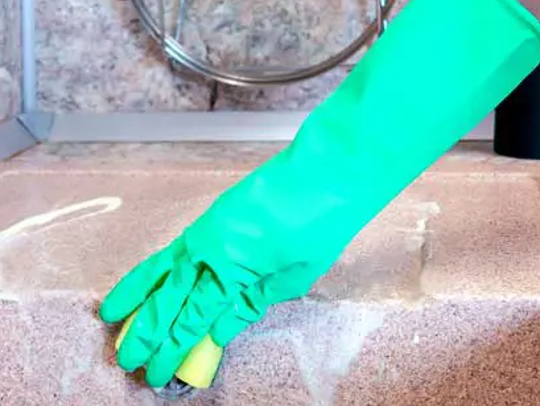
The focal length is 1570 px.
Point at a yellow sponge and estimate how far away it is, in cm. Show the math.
Position in the image: (194, 360)
Edge pixels: (122, 329), (217, 370)
Apparent size = √((217 − 122)² + (370 − 329)²) = 103 px
Actual size ≈ 7.3 cm
Depth = focal length × actual size / apparent size = 1570 × 7.3 / 103 = 111.3 cm
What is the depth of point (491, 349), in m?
1.105
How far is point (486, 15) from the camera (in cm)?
102.0
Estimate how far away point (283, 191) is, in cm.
109.4
